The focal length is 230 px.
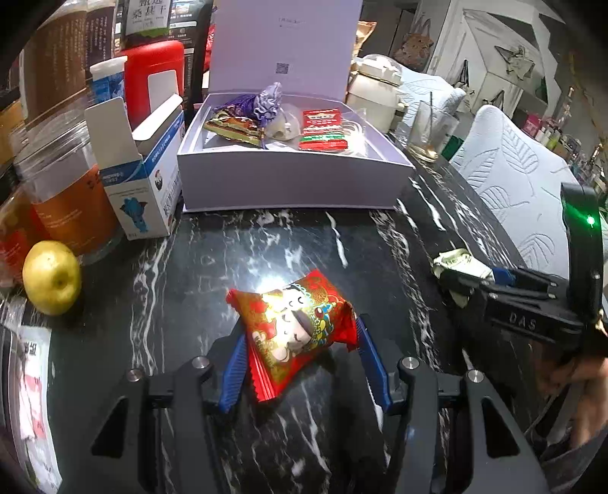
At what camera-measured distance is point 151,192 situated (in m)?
0.132

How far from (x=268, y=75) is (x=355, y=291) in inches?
13.08

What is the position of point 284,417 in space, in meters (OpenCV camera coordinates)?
(-0.010, 0.089, 0.108)

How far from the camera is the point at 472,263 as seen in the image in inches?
6.95

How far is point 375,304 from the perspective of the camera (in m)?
0.166

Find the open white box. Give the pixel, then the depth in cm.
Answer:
(293, 175), 18.7 cm

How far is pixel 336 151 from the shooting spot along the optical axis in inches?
9.92

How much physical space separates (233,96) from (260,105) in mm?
76

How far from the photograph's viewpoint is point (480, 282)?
13.7 cm

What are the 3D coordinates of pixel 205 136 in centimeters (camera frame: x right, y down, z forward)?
(-13.0, -16.1, 26.2)

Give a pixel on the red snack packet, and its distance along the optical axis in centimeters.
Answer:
(295,327), 8.6 centimeters

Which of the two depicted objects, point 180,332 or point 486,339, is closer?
point 180,332

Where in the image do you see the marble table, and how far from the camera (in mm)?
(236,251), 173 mm

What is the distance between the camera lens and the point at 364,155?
25.0cm

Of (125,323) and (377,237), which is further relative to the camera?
(377,237)

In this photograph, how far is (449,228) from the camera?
0.829 feet

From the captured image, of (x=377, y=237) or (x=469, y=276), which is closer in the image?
(x=469, y=276)

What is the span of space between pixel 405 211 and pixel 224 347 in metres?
0.243

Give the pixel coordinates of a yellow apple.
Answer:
[51, 282]

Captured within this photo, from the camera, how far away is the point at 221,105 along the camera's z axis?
279 millimetres

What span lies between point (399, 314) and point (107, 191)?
0.772ft
